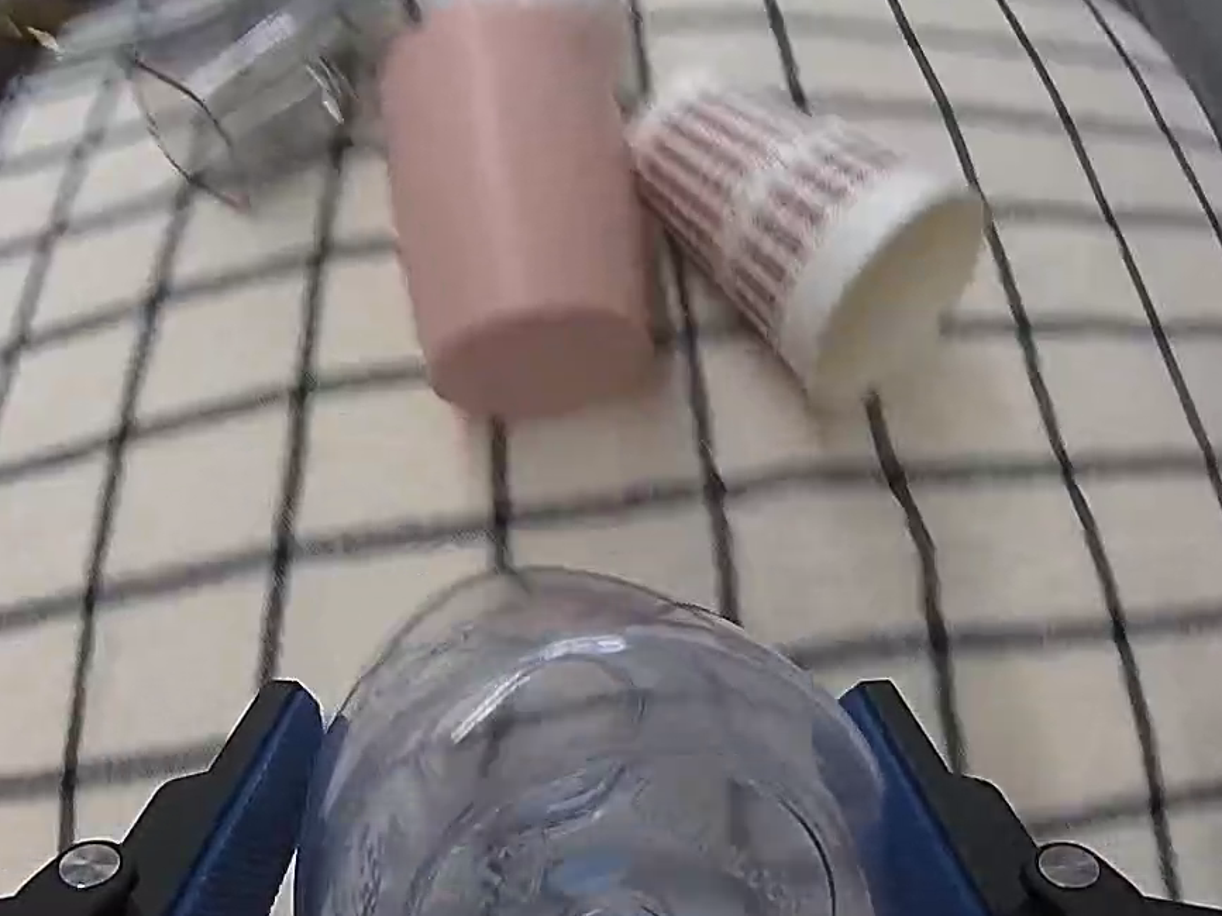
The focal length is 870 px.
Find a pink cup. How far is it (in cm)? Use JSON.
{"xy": [512, 179], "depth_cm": 20.8}
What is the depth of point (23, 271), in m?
0.279
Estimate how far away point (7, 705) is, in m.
0.206
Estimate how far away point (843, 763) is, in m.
0.090
